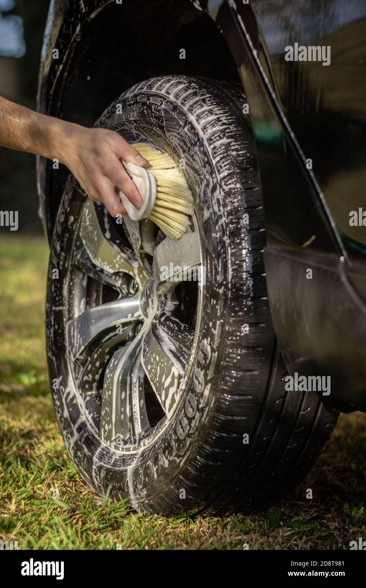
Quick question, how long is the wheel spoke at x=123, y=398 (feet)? 0.6
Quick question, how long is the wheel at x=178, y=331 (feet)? 2.1
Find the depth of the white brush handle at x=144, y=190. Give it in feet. 4.3
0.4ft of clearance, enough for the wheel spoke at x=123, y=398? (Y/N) Y.
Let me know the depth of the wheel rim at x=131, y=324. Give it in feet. 5.1
